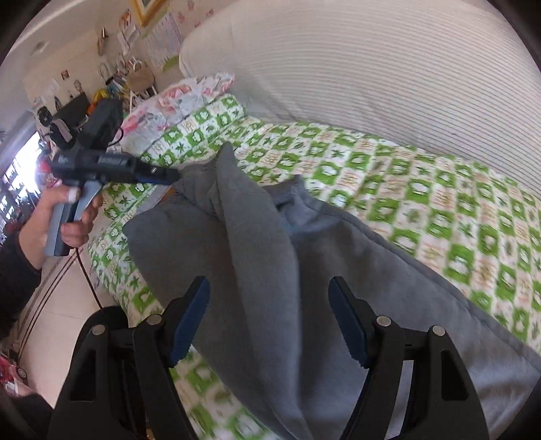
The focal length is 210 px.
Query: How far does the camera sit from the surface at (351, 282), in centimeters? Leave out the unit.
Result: 17.7
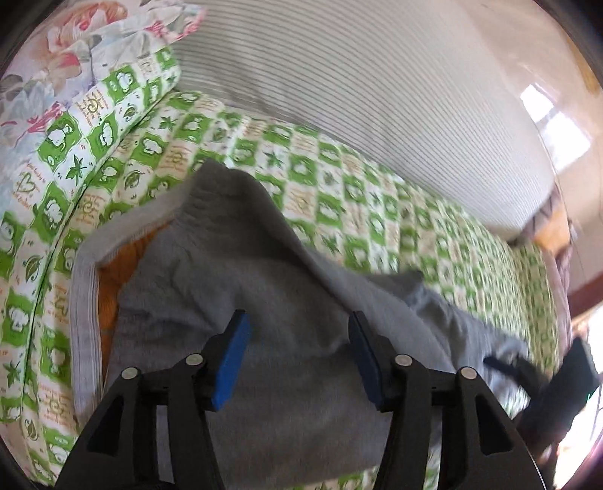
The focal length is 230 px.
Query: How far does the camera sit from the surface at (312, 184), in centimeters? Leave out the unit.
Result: 25.9
